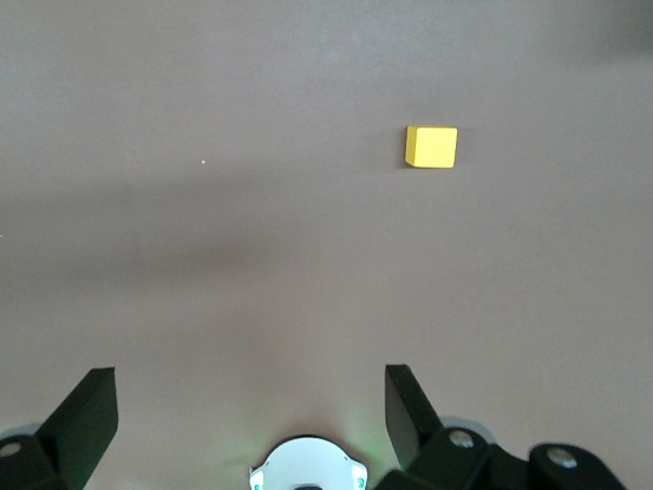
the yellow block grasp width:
6cm.
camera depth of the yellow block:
56cm.
